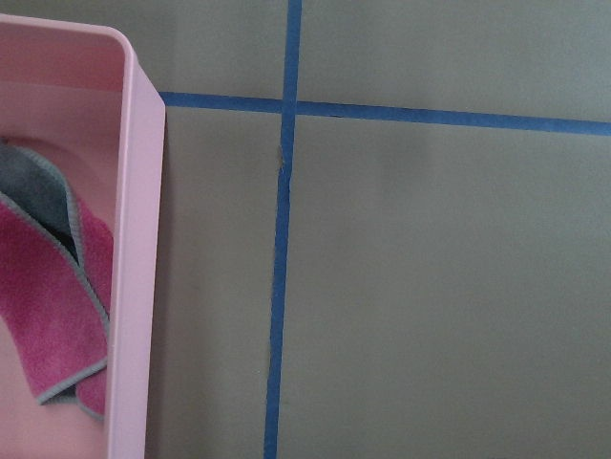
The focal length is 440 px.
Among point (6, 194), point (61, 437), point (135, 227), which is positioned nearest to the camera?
point (135, 227)

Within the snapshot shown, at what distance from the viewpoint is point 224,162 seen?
333mm

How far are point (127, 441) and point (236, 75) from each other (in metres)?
0.262

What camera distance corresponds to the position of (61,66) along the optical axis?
11.00 inches

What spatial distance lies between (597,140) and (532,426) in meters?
0.238

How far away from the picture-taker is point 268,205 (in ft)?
1.106

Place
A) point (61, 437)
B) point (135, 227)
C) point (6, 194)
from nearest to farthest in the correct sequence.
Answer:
point (135, 227)
point (6, 194)
point (61, 437)

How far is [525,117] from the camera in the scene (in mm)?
345

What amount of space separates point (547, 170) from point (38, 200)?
0.376m

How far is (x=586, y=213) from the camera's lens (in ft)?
1.157

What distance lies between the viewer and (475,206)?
13.66 inches

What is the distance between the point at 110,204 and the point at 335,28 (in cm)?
21.4

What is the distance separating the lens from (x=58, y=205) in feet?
0.976

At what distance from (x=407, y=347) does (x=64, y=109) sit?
316mm

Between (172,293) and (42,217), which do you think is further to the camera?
(172,293)

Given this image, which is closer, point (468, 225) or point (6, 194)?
point (6, 194)

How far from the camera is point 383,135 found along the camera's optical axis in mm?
339

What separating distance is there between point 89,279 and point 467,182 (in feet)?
0.950

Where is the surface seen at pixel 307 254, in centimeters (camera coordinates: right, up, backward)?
(0.1, -2.1, -34.1)

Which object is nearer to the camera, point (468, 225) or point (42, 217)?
point (42, 217)

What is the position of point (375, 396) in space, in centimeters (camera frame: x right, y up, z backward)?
(5.5, -13.4, -35.2)

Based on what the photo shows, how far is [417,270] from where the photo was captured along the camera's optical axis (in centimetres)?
34.7

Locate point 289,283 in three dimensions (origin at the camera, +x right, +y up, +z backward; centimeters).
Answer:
(-1.3, -4.3, -34.2)
